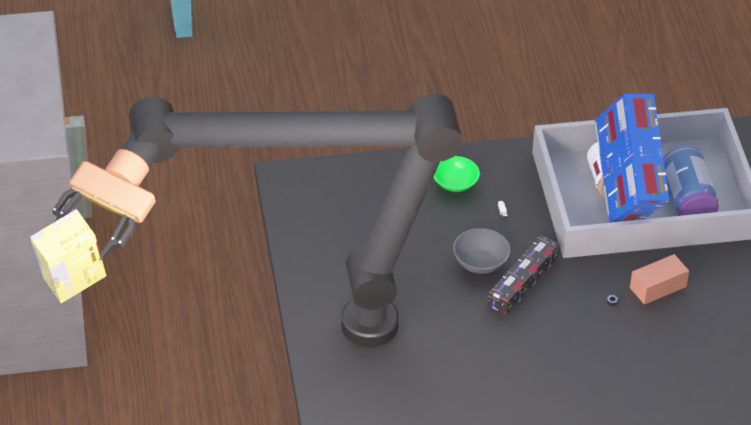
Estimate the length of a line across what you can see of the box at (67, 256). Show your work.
True size ~ 11.5 cm
Edge pixels: (42, 272), (95, 240)
Size in the image = sqrt((95 - 42)**2 + (272 - 240)**2) = 62 px
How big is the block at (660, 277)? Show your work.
True size ~ 11.2 cm
Edge pixels: (632, 290), (686, 267)
Size in the image = sqrt((686 - 632)**2 + (290 - 267)**2) = 59 px
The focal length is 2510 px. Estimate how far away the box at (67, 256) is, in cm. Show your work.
Distance = focal length * true size / size in the image = 2510 * 11.5 / 62 = 465.6 cm
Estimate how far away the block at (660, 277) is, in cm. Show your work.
Distance = focal length * true size / size in the image = 2510 * 11.2 / 59 = 476.5 cm
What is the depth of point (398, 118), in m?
4.40
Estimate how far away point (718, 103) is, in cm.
658.8
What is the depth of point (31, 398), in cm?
581.8
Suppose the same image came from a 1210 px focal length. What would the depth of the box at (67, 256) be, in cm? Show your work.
Distance = focal length * true size / size in the image = 1210 * 11.5 / 62 = 224.4 cm
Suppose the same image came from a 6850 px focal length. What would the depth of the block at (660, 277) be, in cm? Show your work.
Distance = focal length * true size / size in the image = 6850 * 11.2 / 59 = 1300.3 cm
